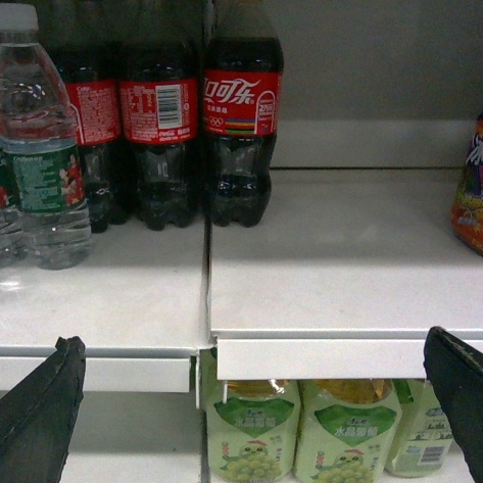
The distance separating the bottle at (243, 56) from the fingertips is 33.7 centimeters.
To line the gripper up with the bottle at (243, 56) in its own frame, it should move 1.7 centimeters right and 4.1 centimeters up.
